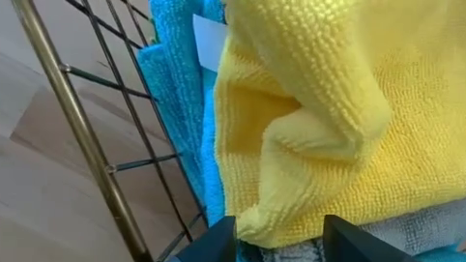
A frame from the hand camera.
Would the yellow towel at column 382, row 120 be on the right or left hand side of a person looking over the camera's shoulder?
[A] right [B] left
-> [A]
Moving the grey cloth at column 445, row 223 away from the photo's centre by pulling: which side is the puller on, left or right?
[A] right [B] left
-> [A]
